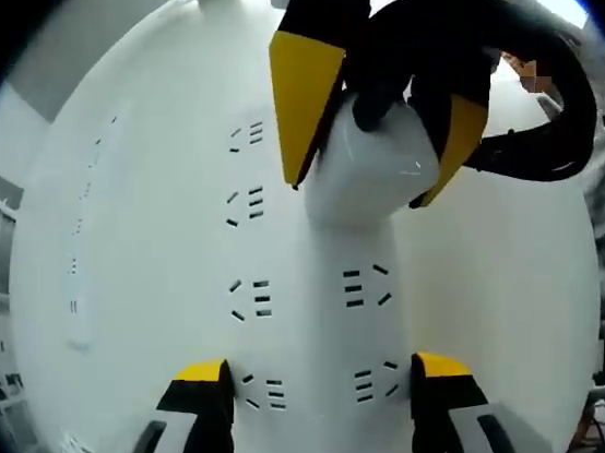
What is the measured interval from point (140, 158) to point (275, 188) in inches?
5.20

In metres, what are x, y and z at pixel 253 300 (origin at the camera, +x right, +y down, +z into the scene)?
(-0.021, 0.031, 0.092)

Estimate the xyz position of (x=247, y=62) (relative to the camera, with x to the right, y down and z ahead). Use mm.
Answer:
(-54, -156, 174)

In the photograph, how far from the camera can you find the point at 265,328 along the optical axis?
0.293ft

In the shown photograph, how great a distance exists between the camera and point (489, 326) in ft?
0.350

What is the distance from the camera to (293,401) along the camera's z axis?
78 millimetres

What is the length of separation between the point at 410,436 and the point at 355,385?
0.043 m

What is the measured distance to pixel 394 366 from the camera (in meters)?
0.080

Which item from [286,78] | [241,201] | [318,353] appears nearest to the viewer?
[286,78]

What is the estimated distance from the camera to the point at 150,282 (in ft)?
0.388

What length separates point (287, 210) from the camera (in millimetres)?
100

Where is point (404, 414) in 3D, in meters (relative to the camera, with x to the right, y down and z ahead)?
(0.044, 0.081, 0.069)

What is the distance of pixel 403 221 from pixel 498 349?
12.1 cm

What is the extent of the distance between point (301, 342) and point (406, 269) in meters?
0.075

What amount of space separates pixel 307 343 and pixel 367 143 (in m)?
0.076

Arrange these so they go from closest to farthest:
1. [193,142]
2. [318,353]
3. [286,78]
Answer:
1. [286,78]
2. [318,353]
3. [193,142]

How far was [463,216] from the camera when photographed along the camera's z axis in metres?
0.130

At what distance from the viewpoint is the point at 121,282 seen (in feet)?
0.389

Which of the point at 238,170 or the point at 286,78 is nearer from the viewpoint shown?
the point at 286,78

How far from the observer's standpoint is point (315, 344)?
84 mm

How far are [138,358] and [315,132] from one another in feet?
0.532
